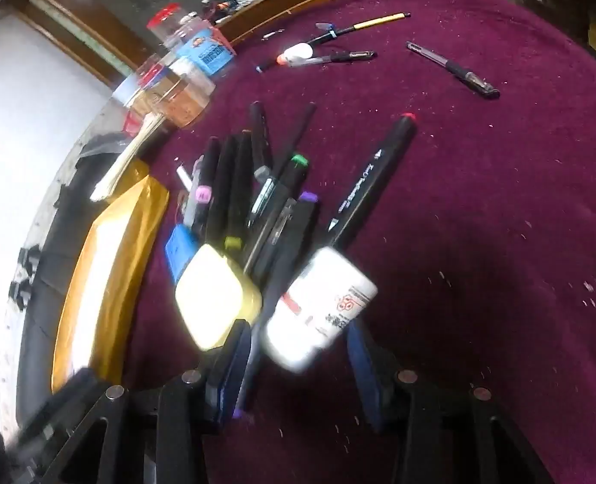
Let me know the depth of point <405, 309>. It's 13 centimetres away.
farther from camera: point <497, 234> or point <201, 419>? Point <497, 234>.
Estimate the distance between the camera and point <430, 99>. I'd say 18 centimetres.
Is point <218, 415> farther from the camera than point <211, 301>, or is it the other way around? Farther: point <211, 301>
Find the depth of point <399, 252>. Maybe 14 centimetres.
distance point <218, 415> and point <211, 301> Somewhere around 8 centimetres.
